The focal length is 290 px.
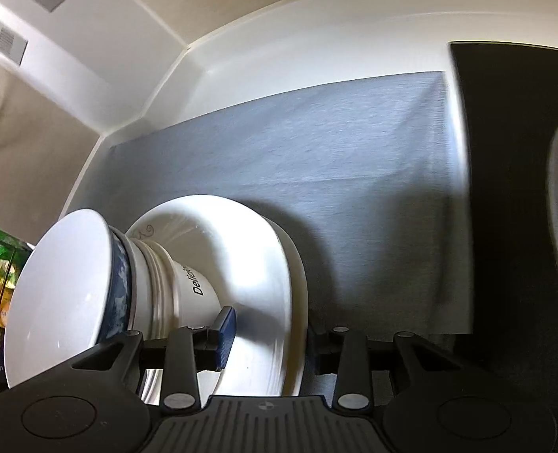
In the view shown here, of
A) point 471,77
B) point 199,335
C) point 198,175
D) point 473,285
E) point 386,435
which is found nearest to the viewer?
point 386,435

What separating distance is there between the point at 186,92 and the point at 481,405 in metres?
0.47

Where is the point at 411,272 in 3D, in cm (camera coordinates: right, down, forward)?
(6.8, 2.3, 14.0)

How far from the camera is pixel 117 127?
0.41 metres

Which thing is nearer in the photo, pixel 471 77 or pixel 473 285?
pixel 473 285

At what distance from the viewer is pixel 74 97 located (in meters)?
0.34

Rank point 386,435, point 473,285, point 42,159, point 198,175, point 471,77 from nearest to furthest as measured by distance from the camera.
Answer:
1. point 386,435
2. point 473,285
3. point 471,77
4. point 198,175
5. point 42,159

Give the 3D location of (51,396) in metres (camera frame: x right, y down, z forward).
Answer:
(-0.050, 0.037, 0.043)

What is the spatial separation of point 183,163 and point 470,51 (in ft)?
1.04

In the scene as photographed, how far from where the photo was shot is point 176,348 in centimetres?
7.7

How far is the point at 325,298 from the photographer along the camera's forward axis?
15.9cm

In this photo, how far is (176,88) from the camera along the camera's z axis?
39.0 centimetres

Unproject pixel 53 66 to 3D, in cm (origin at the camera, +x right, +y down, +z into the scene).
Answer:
(-30.5, -22.9, 27.4)

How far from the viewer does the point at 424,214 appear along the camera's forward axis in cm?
14.9

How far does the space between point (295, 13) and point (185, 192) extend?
0.873 feet

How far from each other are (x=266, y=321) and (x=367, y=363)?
63 mm

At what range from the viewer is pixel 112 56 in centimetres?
30.7

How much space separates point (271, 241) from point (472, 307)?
0.344 ft

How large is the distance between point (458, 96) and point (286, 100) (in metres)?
0.16

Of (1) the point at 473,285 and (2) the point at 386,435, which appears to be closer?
(2) the point at 386,435

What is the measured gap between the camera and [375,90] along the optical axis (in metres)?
0.21

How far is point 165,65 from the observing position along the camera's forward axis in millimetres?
376

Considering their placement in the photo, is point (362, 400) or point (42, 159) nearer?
point (362, 400)
